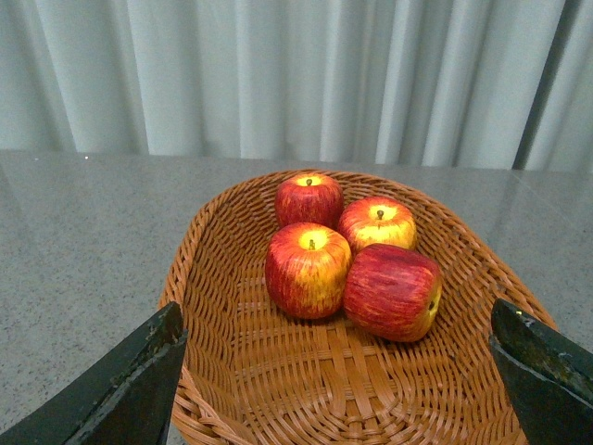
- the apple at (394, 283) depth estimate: 24.3 cm
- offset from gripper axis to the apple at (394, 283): right: 5.6 cm, down: 8.4 cm
